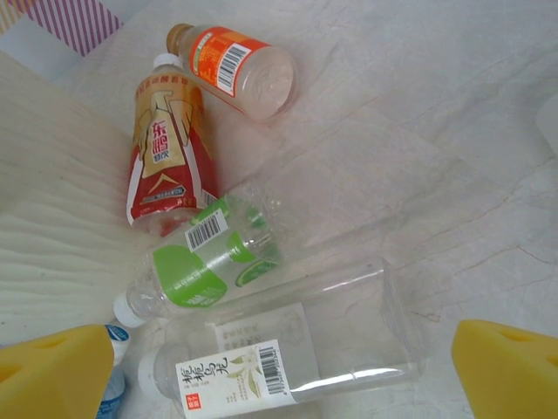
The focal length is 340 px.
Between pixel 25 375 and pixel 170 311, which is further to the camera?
pixel 170 311

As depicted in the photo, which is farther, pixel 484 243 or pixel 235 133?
pixel 235 133

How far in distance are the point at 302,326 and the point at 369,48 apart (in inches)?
9.03

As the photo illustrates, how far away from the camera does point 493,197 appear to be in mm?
213

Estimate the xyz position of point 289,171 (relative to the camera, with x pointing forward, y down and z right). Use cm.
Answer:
(28.8, -3.3, 1.2)

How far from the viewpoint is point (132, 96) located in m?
0.422

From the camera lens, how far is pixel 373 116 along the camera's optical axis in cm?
26.6

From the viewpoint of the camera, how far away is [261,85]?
10.69 inches

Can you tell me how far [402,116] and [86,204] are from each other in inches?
9.66

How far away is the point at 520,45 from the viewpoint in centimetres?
23.1

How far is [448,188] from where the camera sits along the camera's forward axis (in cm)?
22.7

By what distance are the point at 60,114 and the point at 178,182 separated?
10.0 centimetres

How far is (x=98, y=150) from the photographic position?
27.6 centimetres

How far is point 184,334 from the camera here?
0.954 feet

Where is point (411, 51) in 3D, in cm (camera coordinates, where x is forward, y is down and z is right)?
(26.6, -12.4, 10.7)

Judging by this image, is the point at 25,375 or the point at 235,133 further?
the point at 235,133

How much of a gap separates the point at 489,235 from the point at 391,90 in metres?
0.129

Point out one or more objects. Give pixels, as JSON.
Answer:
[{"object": "clear white-label bottle", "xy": [288, 350]}]
